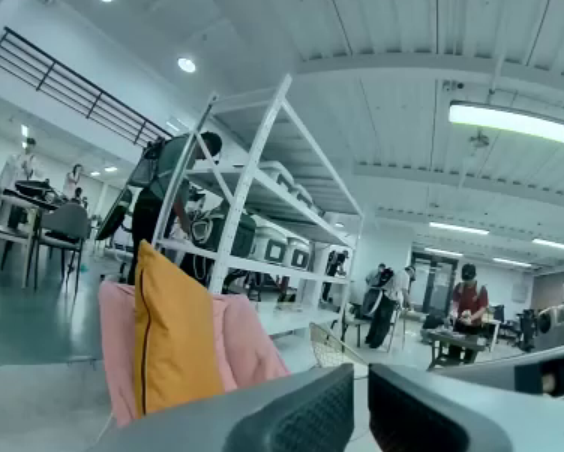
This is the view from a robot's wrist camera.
The distance between the lens and the large cushion at pixel 179,332 is fifty-one centimetres.
In camera coordinates, pixel 473,59 has a depth of one hundred ten centimetres.
When pixel 287,325 and pixel 455,162 are compared by distance to the camera, the closer is pixel 287,325.
In this image, the depth of pixel 177,374 is roughly forty-six centimetres.
When pixel 251,283 and pixel 324,349 are compared by distance to the camera, the closer is pixel 324,349.
